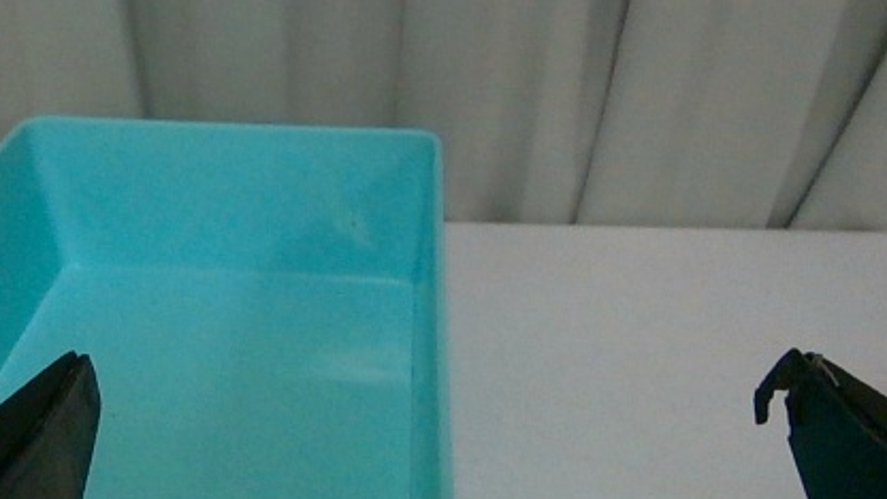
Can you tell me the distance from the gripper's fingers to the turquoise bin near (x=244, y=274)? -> approx 0.433 metres
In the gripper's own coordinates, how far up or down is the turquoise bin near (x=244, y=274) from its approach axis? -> down 0.244 metres
